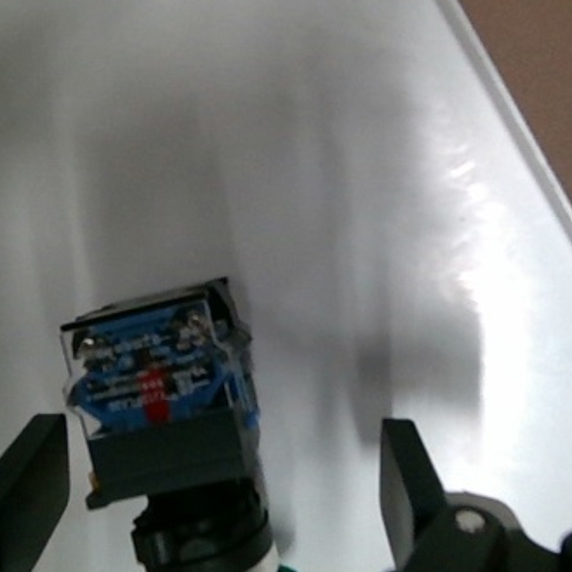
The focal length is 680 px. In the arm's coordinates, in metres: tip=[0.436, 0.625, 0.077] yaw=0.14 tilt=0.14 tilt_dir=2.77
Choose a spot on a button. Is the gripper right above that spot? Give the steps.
Button: at (160, 381)
Spot straight below the gripper: (229, 445)
Offset right in the image: about -0.010 m
Offset up in the image: about 0.023 m
Image right, in the arm's axes = (cos(yaw), sin(yaw)) = (cos(0.14), sin(0.14)) = (0.990, 0.140)
Image up, in the arm's axes = (-sin(yaw), cos(yaw)) = (-0.140, 0.990)
Move = offset right * image right + offset up * image up = -0.010 * (0.990, 0.140) + 0.023 * (-0.140, 0.990) = (-0.013, 0.021) m
Goal = tip + move = (0.436, 0.625) + (-0.013, 0.021) = (0.423, 0.646) m
Length of the move = sqrt((-0.013)^2 + 0.021^2) = 0.025 m
Lined up (within 0.02 m)? 0.025 >= 0.02, so no
